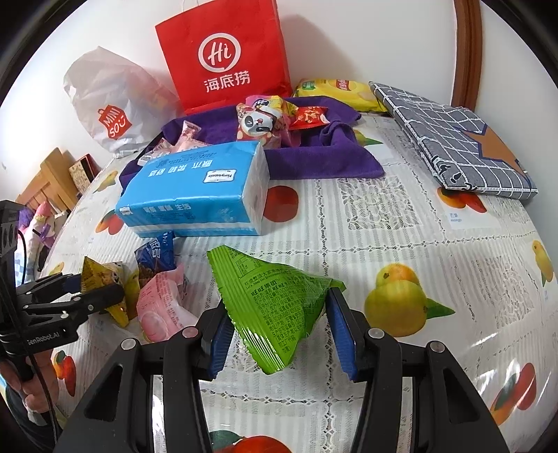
Is pixel (264, 298) nearer to the camera than pixel (254, 190), or the other way round?

pixel (264, 298)

Which is more close to camera, pixel (267, 337) or pixel (359, 68)?

pixel (267, 337)

Is pixel (267, 387) nearer the camera than pixel (411, 296) is?

yep

how far away is pixel (445, 343) from the camera in this shot
A rough figure will do.

11 cm

Between pixel (359, 68) and pixel (254, 190), what's the distance? A rough figure will do.

44 cm

